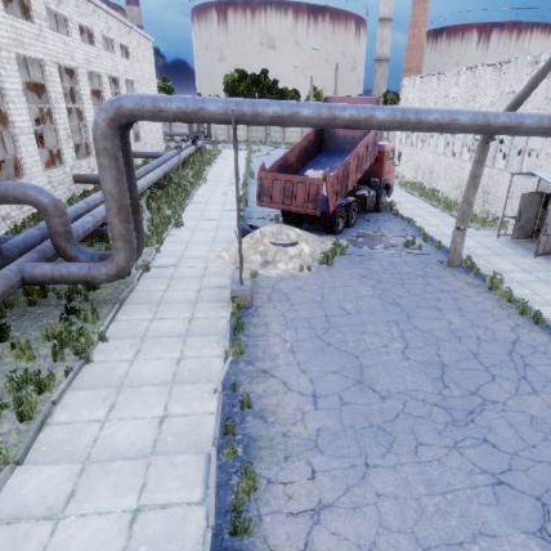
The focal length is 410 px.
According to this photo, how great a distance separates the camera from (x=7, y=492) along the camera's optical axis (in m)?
6.22

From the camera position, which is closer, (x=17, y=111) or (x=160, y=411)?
(x=160, y=411)

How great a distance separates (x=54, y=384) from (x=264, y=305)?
5519 millimetres

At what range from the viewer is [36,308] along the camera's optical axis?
12.2 meters

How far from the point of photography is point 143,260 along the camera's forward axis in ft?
47.7

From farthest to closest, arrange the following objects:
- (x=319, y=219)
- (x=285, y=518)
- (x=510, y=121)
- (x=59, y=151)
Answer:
(x=59, y=151)
(x=319, y=219)
(x=510, y=121)
(x=285, y=518)

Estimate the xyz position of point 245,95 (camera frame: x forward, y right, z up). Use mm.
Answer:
(70742, -4346, 28818)

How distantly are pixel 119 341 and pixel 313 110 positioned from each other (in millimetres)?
7310

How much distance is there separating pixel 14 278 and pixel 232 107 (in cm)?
686

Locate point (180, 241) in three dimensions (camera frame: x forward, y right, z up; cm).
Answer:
(1816, -386, 135)

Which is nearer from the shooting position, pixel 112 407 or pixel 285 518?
pixel 285 518

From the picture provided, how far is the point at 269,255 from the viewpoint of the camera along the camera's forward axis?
15.4 metres

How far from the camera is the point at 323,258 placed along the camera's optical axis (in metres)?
15.2

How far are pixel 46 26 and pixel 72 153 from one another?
622cm

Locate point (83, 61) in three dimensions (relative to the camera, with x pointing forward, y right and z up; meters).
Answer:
(28.84, -11.82, 13.30)

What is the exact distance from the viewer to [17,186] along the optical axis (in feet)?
38.5

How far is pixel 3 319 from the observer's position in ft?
37.8

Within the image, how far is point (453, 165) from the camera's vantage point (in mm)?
26636

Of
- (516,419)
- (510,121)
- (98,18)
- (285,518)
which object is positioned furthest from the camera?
(98,18)

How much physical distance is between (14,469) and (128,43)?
134 feet

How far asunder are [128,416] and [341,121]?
8.19 metres

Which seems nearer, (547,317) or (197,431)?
(197,431)

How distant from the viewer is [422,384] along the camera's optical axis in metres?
8.40
